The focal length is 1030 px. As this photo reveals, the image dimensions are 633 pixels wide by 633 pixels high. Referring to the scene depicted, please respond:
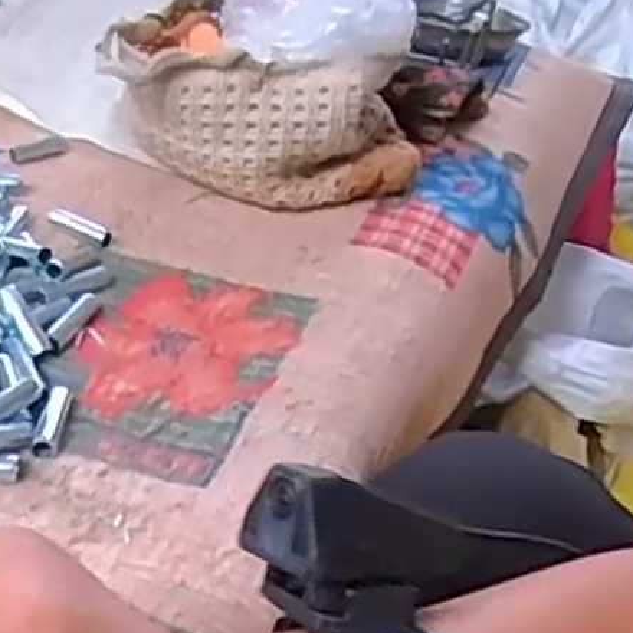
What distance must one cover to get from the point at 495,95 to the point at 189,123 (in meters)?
0.33

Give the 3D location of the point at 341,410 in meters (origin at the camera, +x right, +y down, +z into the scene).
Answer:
(0.012, 0.045, 0.499)

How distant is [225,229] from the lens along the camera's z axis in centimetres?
64.9

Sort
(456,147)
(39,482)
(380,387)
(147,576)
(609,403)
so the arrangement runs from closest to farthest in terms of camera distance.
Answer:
(147,576), (39,482), (380,387), (456,147), (609,403)

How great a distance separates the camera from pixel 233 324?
56.0cm

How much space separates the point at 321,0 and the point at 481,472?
333 millimetres

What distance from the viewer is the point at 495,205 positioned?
2.405ft

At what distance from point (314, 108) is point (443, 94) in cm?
17.6

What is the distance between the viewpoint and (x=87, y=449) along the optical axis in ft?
1.55

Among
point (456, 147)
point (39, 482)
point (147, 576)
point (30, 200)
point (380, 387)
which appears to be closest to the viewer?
point (147, 576)

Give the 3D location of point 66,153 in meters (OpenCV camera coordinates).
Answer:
(-0.174, -0.114, 0.698)

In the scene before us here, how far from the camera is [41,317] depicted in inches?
21.10

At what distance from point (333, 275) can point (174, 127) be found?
144 mm

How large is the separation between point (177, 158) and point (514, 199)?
10.06 inches

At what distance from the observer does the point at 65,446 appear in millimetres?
469

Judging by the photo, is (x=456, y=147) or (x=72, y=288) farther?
(x=456, y=147)

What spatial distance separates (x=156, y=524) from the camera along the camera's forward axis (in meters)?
0.43

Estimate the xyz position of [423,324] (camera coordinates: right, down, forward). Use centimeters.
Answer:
(6.0, 0.4, 59.4)

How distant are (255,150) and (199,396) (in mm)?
197

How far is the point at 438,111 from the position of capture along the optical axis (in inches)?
30.62

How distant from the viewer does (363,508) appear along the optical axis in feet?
1.00

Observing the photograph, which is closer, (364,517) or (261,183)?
(364,517)

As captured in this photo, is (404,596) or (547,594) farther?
(547,594)
